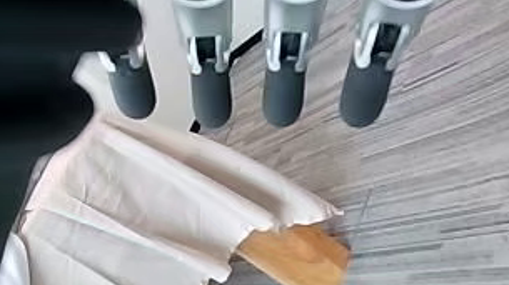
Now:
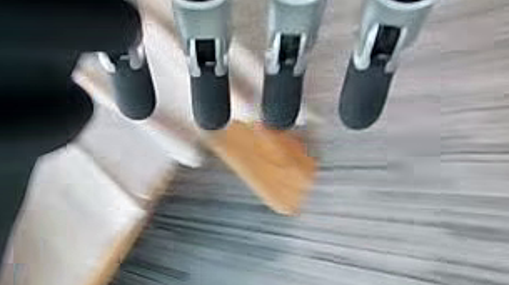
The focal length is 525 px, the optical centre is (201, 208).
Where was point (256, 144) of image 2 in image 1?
[283, 246]
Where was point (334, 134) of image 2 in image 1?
[360, 224]
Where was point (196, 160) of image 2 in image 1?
[225, 274]
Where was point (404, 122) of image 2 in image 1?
[429, 200]
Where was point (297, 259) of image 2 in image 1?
out of view
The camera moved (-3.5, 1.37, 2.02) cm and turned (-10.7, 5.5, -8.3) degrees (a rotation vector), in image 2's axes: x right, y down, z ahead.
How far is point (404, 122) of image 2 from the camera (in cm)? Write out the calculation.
In image 1: (429, 200)
Lens distortion: small
With the camera's turn undone = (429, 200) rotated by (10.7, -5.5, 8.3) degrees = (380, 132)
Parallax in x = 380 - 404 = -24 px
Pixels from centre = 380 - 201 = 179 px
Depth = (focal length × move right - pixels from centre × move ahead) / parallax = (525 × (-3.5) - 179 × 2.02) / (-24) = (-1837.5 - 361.58) / (-24) = -2199.08 / (-24) = 91.6 cm
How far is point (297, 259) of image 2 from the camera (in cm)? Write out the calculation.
In image 1: out of view, so can't triangulate
Depth by eye ≈ 89.2 cm
